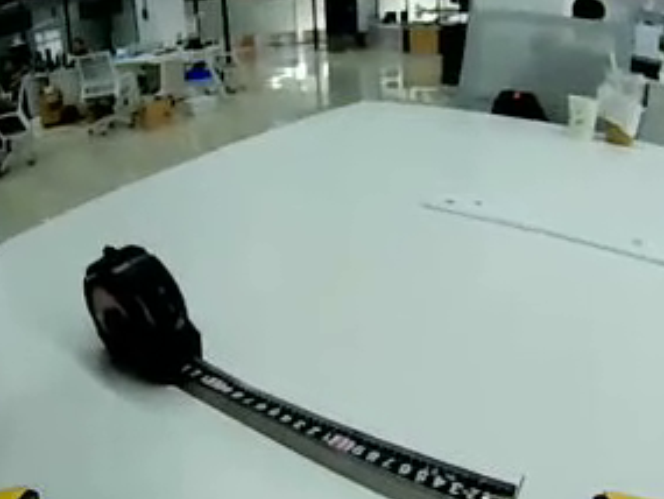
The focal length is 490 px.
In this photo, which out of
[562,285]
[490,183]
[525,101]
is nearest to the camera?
[562,285]

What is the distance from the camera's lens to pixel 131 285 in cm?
30.4

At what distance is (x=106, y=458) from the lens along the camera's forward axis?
26.0 centimetres

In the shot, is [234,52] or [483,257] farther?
[234,52]

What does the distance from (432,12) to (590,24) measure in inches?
162.32

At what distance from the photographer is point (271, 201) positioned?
62.0 centimetres

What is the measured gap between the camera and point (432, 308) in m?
0.396

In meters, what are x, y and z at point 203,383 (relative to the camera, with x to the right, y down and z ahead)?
(-0.084, 0.089, 0.311)

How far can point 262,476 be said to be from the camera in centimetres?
25.2

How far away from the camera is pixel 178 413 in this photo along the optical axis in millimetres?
297

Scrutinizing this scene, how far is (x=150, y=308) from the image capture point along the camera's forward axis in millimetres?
307

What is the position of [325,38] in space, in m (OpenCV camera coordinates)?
(-0.059, -2.094, 4.589)

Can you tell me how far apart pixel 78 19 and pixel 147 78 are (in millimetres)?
1451

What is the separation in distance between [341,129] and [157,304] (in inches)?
27.92

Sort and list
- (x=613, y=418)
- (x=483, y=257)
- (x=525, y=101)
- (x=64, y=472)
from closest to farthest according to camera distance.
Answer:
(x=64, y=472) < (x=613, y=418) < (x=483, y=257) < (x=525, y=101)

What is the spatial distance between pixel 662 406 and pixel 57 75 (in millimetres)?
5231

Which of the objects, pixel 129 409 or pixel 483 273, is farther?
pixel 483 273

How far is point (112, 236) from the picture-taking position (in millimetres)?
544

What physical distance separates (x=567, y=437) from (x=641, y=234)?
35.8 centimetres

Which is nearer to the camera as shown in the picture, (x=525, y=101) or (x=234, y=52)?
(x=525, y=101)

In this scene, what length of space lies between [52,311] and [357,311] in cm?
28.2

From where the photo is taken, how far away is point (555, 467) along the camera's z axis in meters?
0.244

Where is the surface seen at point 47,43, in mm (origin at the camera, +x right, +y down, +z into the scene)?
(-3120, -2301, 4460)
